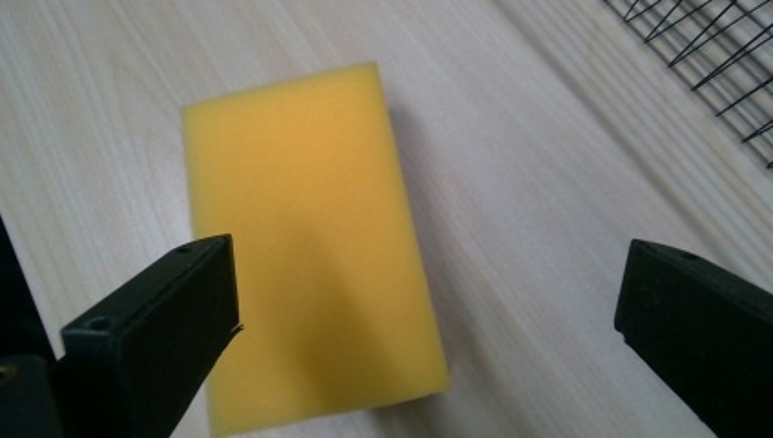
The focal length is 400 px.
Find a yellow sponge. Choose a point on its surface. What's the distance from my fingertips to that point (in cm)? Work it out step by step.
Where the fingertips would meet: at (417, 241), depth ≈ 11.2 cm
Yellow sponge: at (296, 177), depth ≈ 12.7 cm
Forward = object depth - fingertip depth = 12.7 - 11.2 = 1.5 cm
Right of the fingertips ≈ -3.7 cm
Down from the fingertips ≈ -2.0 cm
Straight-line distance = √(forward² + right² + down²) = √(1.5² + (-3.7)² + (-2.0)²) = 4.5 cm
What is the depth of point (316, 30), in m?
0.176
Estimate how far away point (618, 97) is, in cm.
15.7
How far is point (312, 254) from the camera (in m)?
0.121
